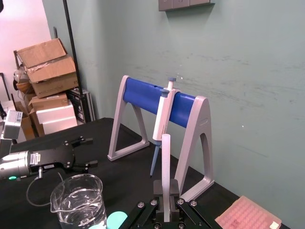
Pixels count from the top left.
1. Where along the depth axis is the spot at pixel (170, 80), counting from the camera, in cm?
About 40.1 centimeters.
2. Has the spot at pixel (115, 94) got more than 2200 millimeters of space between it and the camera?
Nope.
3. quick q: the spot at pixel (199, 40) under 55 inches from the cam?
Yep.
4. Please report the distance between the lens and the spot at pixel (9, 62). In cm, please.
About 207.0 centimeters.
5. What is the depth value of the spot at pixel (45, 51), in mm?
About 1560 millimeters.
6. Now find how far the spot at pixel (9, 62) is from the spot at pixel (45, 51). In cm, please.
About 87.0 centimeters.
